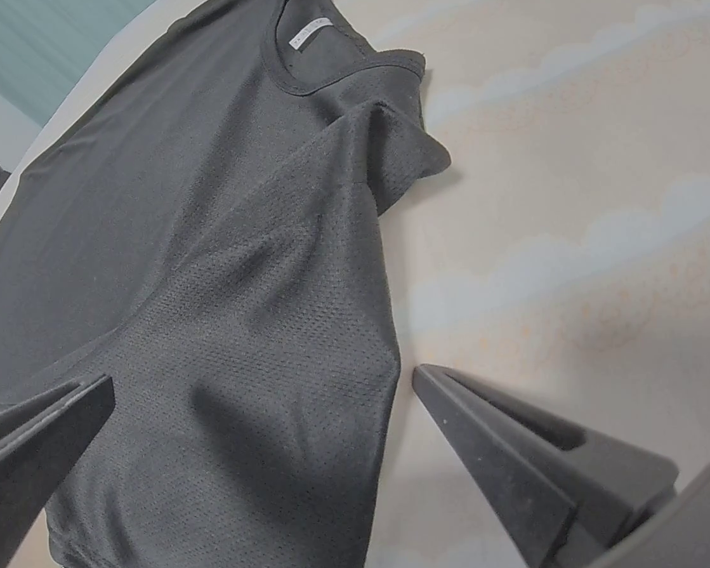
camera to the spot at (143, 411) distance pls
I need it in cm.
11

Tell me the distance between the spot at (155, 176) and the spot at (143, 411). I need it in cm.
15

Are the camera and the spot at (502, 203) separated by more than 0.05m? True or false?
True

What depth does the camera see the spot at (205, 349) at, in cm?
11

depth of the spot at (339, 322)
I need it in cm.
10

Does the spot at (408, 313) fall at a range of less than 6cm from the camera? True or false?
False

